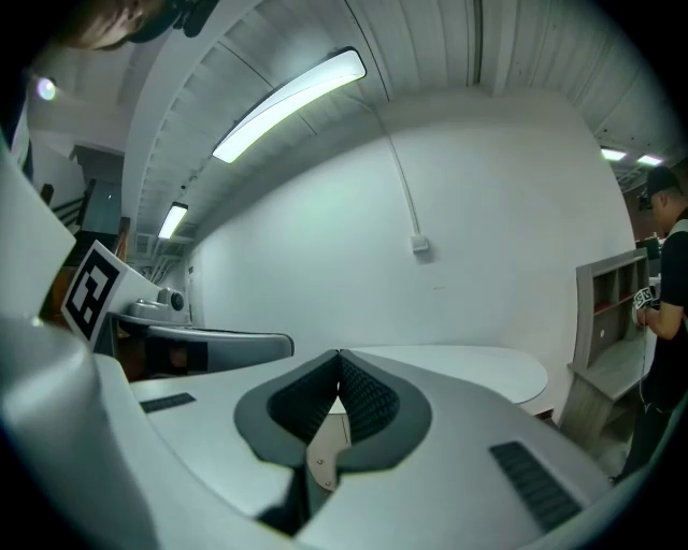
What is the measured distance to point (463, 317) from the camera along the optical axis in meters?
0.731

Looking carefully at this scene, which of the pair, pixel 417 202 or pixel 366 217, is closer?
pixel 417 202

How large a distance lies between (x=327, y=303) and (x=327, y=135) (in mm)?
1383

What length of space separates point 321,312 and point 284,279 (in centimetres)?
42.6

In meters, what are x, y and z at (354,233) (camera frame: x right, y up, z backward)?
(0.080, 0.247, -1.025)

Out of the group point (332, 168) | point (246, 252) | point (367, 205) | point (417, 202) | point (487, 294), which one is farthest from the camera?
point (246, 252)

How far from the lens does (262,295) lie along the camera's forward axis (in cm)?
140.2

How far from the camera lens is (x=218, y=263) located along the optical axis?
5.996 ft

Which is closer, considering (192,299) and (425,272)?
(425,272)

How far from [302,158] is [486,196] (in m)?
1.413

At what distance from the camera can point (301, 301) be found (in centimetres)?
119.9

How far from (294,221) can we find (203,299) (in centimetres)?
210.8

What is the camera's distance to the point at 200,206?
1824 millimetres

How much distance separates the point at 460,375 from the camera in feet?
1.516

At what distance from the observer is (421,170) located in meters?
0.839

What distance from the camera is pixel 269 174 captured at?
144.1cm

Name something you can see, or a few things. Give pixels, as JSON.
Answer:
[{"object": "tube light", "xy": [287, 101]}, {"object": "ribbed panel ceiling", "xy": [429, 42]}]

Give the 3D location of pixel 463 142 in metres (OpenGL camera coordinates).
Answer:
(0.768, 0.818, -0.713)
